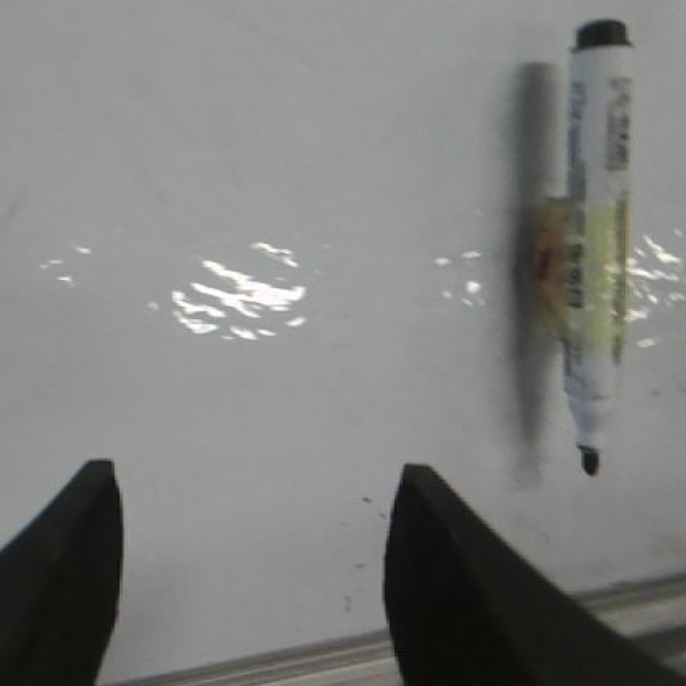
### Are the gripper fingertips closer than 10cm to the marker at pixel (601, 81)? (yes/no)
No

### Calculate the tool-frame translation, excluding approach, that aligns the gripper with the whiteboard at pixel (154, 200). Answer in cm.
The gripper should go 2.6cm left and 2.1cm up.

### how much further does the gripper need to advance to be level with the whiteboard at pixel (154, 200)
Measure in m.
Approximately 0.104m.

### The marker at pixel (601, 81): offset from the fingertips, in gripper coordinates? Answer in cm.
Shift 9.4cm right, 4.8cm up and 12.8cm forward.

